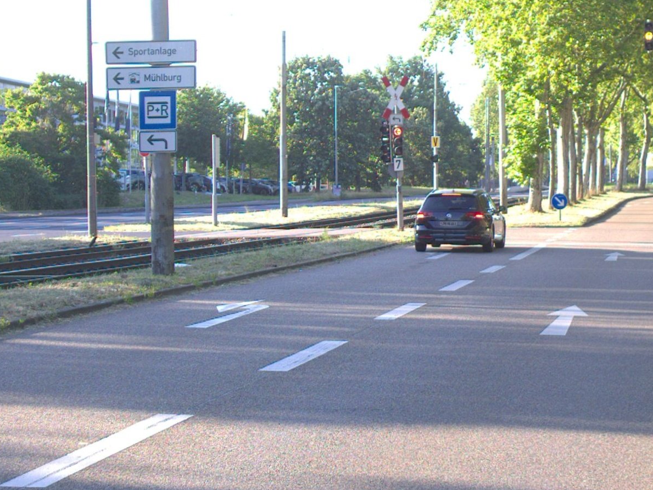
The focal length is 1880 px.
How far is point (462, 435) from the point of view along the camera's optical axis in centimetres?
1152

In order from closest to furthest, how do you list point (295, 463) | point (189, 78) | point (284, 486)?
1. point (284, 486)
2. point (295, 463)
3. point (189, 78)

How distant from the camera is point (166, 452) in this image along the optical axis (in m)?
10.7

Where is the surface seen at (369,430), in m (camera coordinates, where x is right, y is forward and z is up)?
(0.27, 11.64, -1.14)

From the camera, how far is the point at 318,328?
19.8 m

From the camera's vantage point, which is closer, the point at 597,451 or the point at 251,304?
the point at 597,451

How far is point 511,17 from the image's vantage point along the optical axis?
244ft

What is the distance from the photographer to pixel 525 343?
18.2m

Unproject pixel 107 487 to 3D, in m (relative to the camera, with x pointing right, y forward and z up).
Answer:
(-1.10, 9.49, -1.21)

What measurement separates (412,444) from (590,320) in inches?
410

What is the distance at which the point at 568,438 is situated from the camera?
11.4m

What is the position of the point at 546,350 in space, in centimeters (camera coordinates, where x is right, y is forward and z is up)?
(204, 1747, -97)

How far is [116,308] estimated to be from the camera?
22092 mm

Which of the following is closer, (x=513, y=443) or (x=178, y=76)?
(x=513, y=443)

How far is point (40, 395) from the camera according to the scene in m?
13.4

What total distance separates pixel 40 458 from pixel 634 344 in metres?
8.88

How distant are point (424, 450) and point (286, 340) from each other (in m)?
7.57

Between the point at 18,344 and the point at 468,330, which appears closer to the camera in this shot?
the point at 18,344

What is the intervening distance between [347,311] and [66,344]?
5.74 meters

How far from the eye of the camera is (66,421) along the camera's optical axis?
39.2 feet

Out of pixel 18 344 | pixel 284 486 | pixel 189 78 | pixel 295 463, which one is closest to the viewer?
pixel 284 486

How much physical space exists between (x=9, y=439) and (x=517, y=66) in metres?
69.6

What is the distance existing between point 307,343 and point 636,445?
7134 mm
